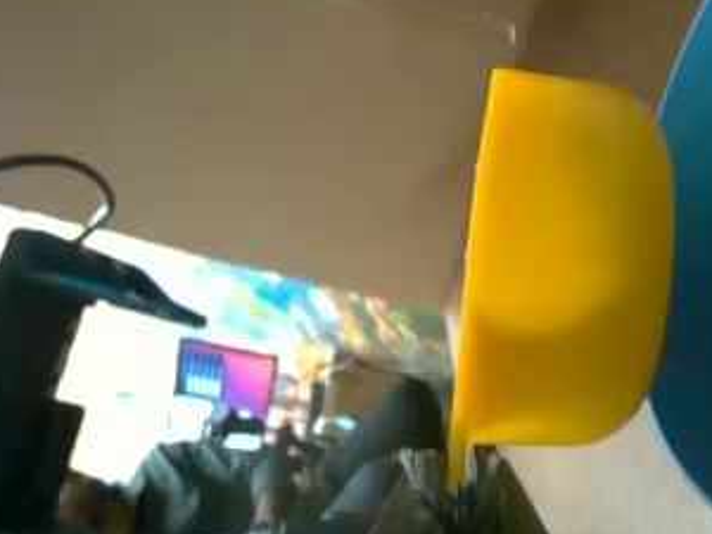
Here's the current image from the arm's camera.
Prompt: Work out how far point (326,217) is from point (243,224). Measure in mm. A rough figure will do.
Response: 110 mm

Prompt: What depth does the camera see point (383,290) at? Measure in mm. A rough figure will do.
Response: 1092 mm

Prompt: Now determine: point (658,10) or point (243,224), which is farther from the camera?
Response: Point (243,224)

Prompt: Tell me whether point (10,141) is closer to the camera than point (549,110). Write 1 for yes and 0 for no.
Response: 0

